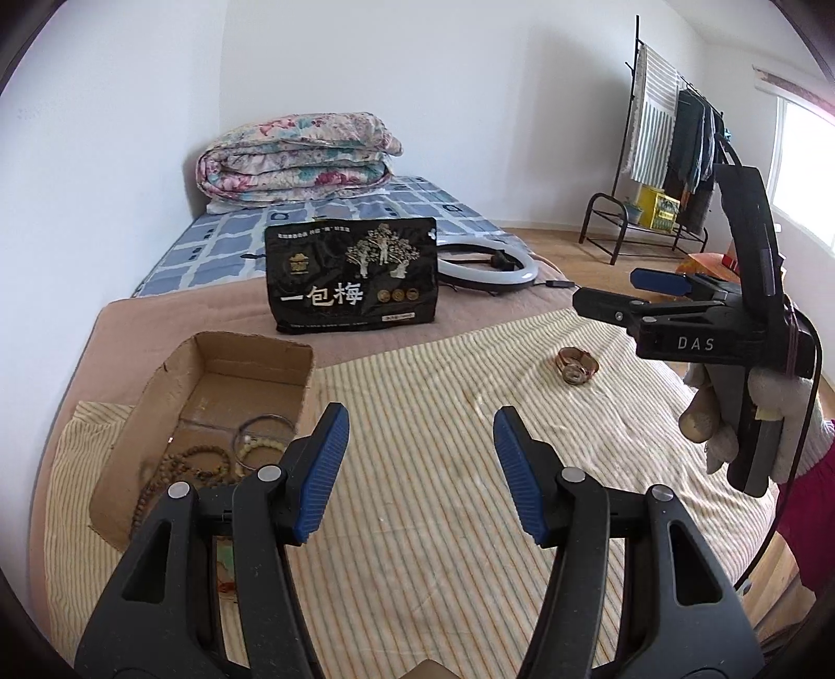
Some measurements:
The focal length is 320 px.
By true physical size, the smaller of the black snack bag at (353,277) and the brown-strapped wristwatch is the brown-strapped wristwatch.
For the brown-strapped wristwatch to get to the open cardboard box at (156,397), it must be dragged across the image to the left.
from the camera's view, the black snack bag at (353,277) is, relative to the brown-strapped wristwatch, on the left.
